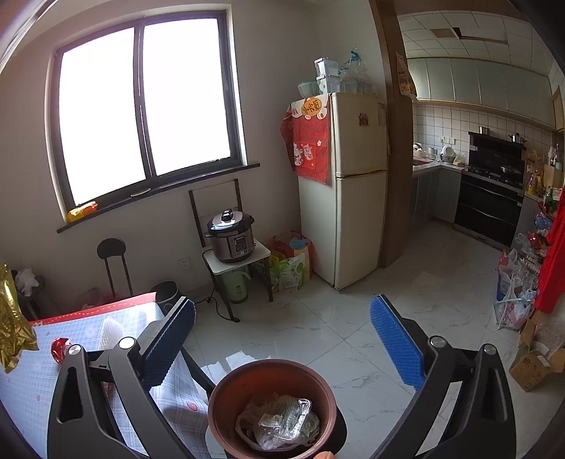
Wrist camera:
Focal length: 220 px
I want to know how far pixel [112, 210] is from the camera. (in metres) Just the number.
1.097

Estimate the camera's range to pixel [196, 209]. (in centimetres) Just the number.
143.1

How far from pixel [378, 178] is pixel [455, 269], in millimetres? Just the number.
1232

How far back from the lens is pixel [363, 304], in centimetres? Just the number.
143.6

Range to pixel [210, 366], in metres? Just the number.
1.081

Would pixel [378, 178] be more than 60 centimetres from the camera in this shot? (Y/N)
Y

